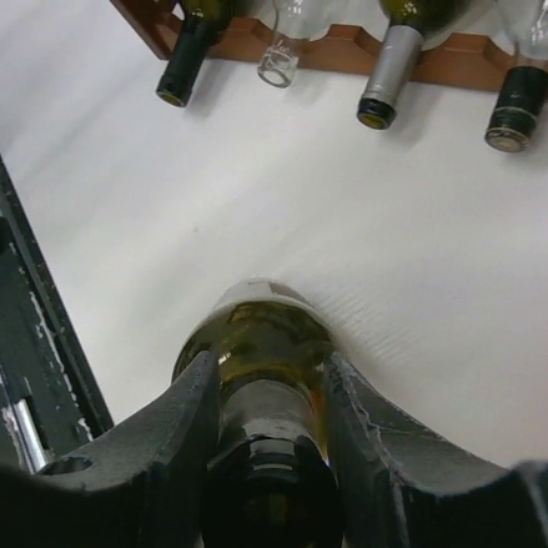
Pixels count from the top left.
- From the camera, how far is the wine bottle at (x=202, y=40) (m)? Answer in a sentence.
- The wine bottle at (x=202, y=40) sits 0.476 m from the camera.
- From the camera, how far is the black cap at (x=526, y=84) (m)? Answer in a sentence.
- The black cap at (x=526, y=84) sits 0.338 m from the camera.
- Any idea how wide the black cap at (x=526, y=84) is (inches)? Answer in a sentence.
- From the image, the width of the black cap at (x=526, y=84) is estimated at 1.0 in.
